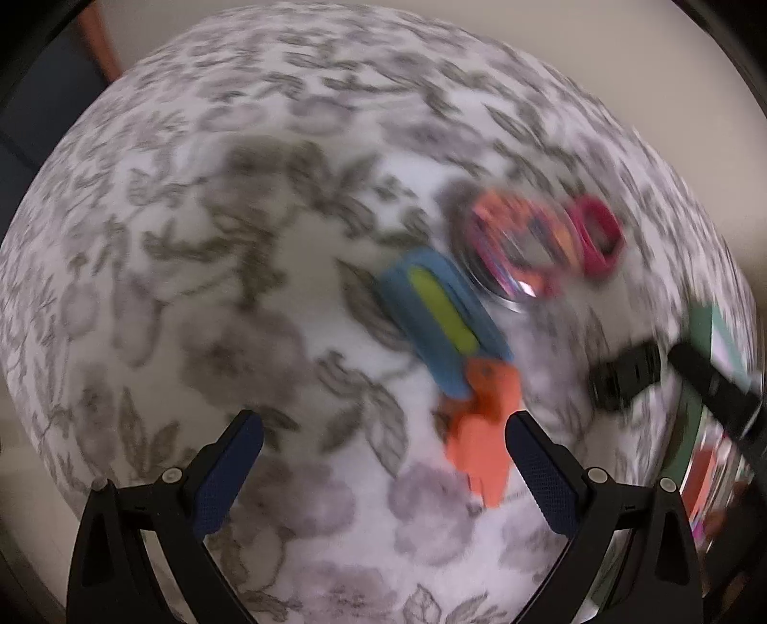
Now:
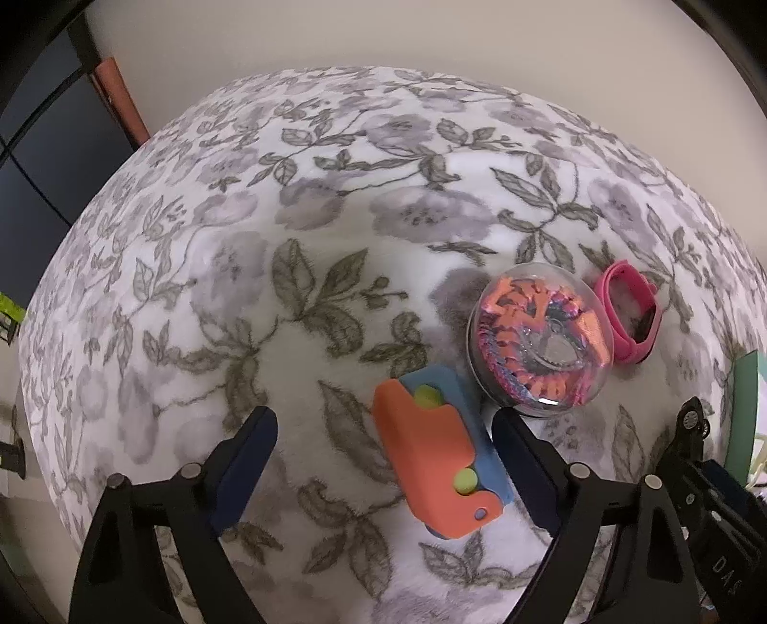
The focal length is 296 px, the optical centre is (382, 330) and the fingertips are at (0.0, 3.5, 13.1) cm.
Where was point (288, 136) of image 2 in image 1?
[293, 58]
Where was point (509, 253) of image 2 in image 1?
[500, 173]
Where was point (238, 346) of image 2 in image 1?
[253, 232]
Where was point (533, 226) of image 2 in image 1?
[520, 157]
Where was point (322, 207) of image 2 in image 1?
[333, 118]
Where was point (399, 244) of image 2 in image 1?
[407, 154]
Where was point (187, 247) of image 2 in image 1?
[191, 151]
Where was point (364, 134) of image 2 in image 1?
[369, 62]
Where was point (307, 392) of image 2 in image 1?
[325, 270]
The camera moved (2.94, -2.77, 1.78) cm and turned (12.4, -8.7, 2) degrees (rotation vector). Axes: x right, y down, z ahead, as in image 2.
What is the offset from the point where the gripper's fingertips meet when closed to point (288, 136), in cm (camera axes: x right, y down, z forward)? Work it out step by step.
In image 1: (293, 58)
Lens distortion: too large to triangulate
Depth by eye: about 23.7 cm
Right of the camera: about -9.3 cm
Down from the camera: about -19.3 cm
Offset = (right, down, depth) - fingertips = (-9.3, -19.3, 23.7) - (0.0, 3.5, 13.1) = (-9.3, -22.8, 10.6) cm
Is that point where the fingertips would close? no
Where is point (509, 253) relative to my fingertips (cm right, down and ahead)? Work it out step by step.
In image 1: (500, 173)
Lens distortion: too large to triangulate
Depth by eye: about 15.9 cm
Right of the camera: about 7.5 cm
Down from the camera: about -4.5 cm
Offset = (right, down, depth) - fingertips = (7.5, -4.5, 15.9) - (0.0, 3.5, 13.1) = (7.5, -8.0, 2.8) cm
Is that point where the fingertips would close? no
